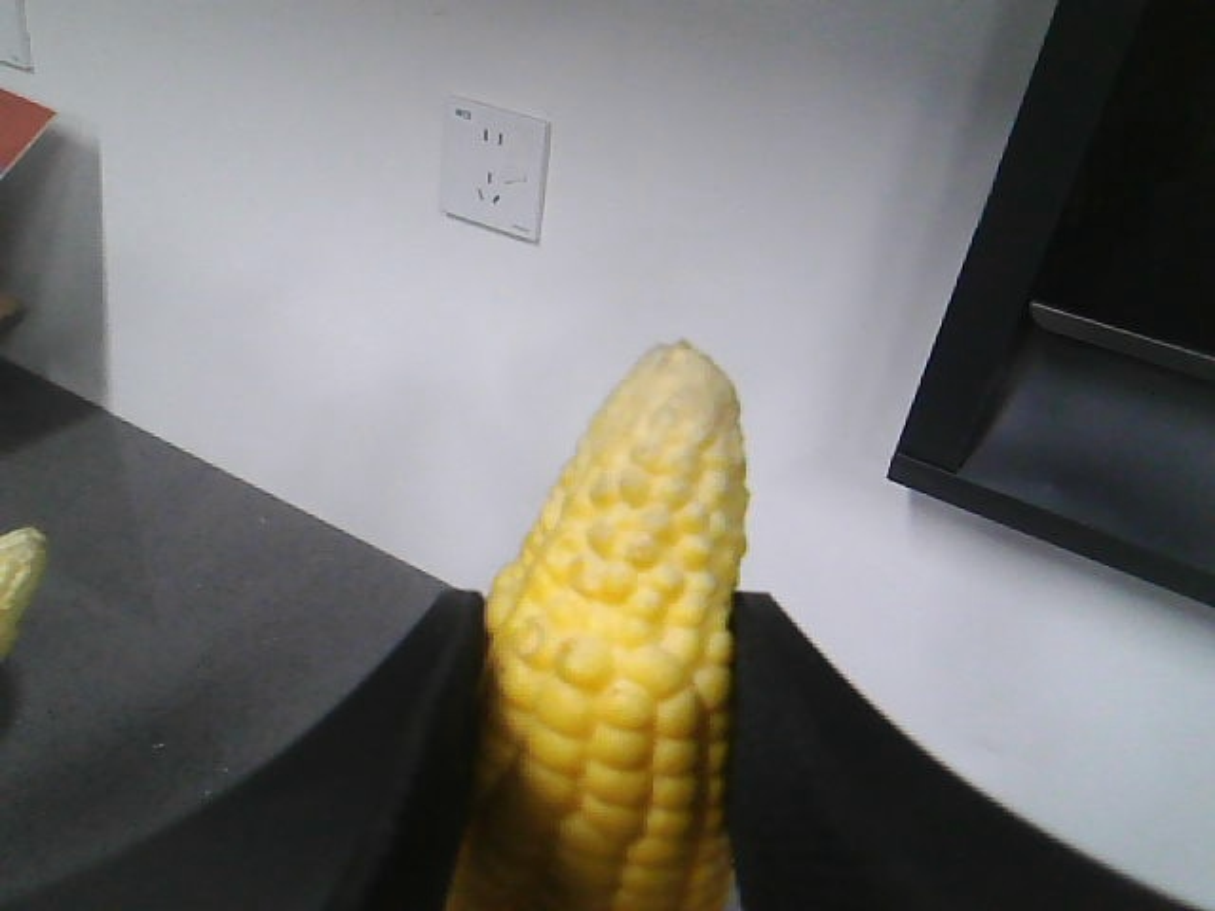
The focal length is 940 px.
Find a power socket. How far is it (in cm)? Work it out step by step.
Location: (496, 150)
Opposite edges: (486, 225), (499, 108)
Span in the image = √((499 - 486)² + (225 - 108)²) = 118 px
Actual span ≈ 8.6 cm
Depth = focal length × actual span / span in the image = 940 × 8.6 / 118 = 68.5 cm
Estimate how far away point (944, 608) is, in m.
0.662
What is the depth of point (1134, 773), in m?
0.641
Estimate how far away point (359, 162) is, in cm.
75.9
